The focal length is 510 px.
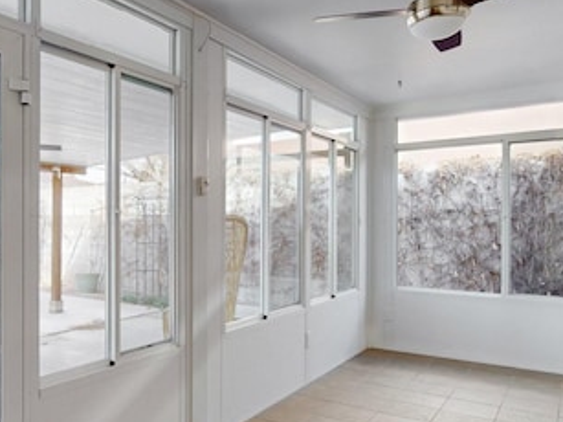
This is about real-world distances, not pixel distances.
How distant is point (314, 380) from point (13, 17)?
11.7 ft

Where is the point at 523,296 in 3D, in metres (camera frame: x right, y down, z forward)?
(2.25, 0.80, 4.89)

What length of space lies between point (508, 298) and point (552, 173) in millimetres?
1220

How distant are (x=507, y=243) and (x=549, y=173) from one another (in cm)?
74

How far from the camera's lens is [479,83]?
4754mm

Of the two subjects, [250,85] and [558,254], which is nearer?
[250,85]

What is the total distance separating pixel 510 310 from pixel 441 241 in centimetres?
91

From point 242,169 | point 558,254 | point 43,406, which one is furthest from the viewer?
point 558,254

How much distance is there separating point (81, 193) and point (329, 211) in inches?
111

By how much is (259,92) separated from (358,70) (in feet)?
3.25

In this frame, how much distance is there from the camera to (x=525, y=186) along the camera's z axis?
194 inches

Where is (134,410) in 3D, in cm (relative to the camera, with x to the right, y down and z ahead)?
(-77, 104, 260)

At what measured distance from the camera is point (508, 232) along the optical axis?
16.3ft

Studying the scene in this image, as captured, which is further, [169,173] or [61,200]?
[169,173]

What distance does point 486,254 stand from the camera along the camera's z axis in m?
5.09

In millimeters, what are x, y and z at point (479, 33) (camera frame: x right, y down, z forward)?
(1320, -1187, 3534)

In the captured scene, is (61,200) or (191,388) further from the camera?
(191,388)

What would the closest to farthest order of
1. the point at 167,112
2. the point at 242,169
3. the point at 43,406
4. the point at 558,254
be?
the point at 43,406, the point at 167,112, the point at 242,169, the point at 558,254

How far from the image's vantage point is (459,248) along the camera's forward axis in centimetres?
521

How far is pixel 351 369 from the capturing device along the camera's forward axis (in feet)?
15.7

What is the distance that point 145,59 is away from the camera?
2.78 metres

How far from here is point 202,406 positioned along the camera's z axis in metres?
3.07

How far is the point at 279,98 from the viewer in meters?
4.09
